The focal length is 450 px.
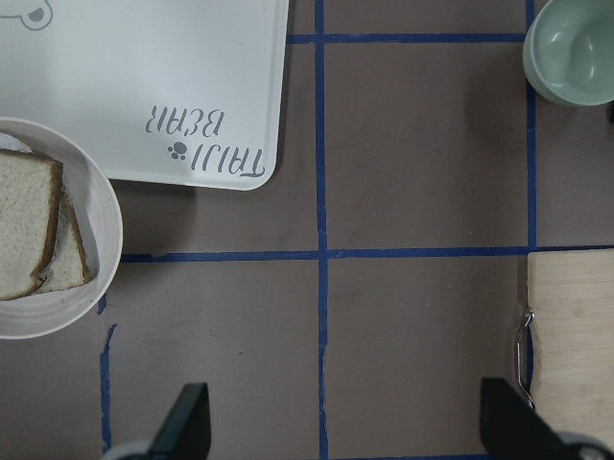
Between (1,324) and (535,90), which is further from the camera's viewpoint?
(535,90)

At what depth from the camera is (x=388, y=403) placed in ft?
1.65

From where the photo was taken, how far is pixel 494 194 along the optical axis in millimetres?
496

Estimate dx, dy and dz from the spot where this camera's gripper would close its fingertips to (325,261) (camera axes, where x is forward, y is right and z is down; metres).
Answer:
(0.335, 0.007, -0.023)

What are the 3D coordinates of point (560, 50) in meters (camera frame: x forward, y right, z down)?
(0.477, 0.271, -0.194)

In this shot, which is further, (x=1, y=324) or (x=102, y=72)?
(x=102, y=72)

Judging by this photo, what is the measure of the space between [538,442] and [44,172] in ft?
1.39

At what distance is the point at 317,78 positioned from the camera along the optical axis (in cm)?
48.7

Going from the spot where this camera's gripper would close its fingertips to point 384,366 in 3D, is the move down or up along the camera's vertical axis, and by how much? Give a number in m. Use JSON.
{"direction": "down", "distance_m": 0.096}

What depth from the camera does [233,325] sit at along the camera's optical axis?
0.49m

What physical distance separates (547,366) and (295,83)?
16.39 inches

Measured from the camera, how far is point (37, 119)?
1.577 ft

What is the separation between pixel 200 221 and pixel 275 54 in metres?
0.20

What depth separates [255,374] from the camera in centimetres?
49.8

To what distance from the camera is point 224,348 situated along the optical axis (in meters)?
0.49

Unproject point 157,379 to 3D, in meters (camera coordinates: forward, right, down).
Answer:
(0.492, -0.167, 0.165)

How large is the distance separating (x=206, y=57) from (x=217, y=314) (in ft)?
0.92

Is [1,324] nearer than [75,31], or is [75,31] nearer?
[1,324]

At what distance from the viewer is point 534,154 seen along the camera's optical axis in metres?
0.49

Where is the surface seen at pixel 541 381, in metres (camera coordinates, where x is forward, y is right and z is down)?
(0.491, 0.257, 0.168)

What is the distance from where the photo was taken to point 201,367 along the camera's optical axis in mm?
495

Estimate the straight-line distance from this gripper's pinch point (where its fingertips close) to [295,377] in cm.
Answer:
35.7

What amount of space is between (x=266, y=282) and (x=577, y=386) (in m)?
0.36

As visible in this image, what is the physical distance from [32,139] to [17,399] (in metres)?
0.29

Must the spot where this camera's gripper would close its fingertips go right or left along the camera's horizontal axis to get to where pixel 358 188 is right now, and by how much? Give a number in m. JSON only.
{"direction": "right", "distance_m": 0.043}
